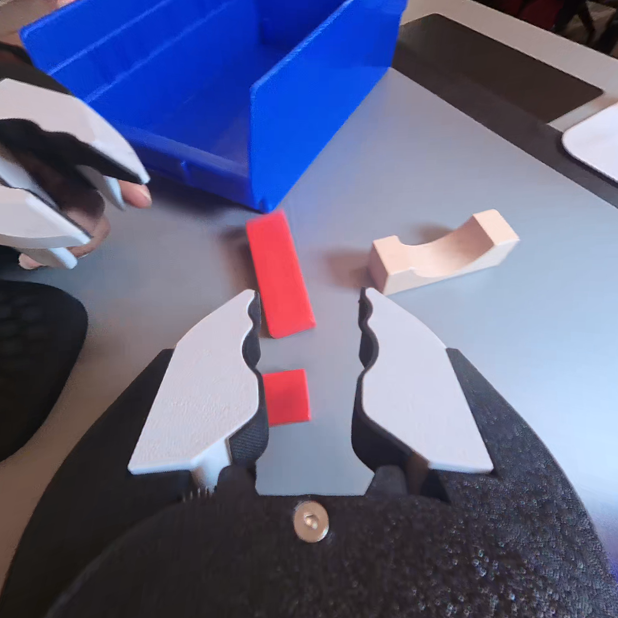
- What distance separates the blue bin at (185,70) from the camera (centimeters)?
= 33.6
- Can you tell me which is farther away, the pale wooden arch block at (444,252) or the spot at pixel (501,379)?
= pale wooden arch block at (444,252)
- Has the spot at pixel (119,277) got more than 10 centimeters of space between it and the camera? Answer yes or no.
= yes
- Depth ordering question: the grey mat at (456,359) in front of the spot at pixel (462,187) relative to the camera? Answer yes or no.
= yes
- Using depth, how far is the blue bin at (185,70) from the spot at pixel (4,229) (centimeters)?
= 32.5
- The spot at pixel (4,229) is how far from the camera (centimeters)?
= 11.3
